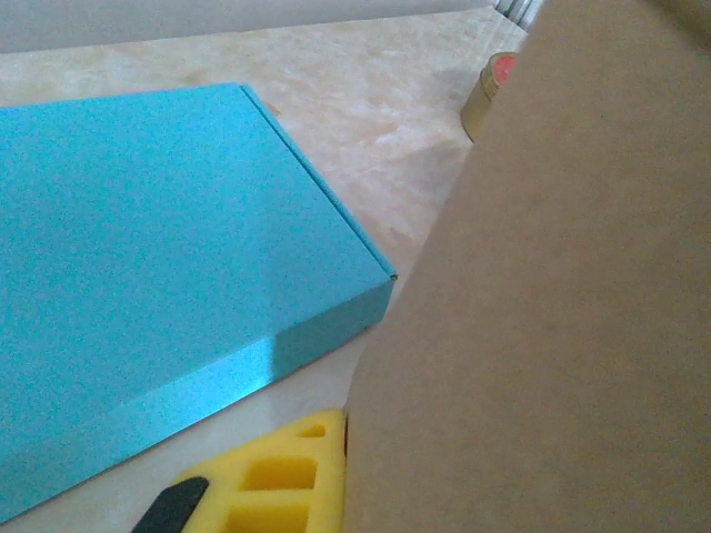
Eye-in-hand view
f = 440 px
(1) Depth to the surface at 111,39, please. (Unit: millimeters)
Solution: 272 mm
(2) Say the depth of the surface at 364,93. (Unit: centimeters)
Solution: 30.2 cm
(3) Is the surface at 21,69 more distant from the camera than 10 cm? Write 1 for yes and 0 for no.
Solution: 1
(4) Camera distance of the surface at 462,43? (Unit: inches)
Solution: 16.0 in
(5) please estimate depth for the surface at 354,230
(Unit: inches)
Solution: 7.0 in
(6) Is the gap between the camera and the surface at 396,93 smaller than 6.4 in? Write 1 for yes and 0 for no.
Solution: 0
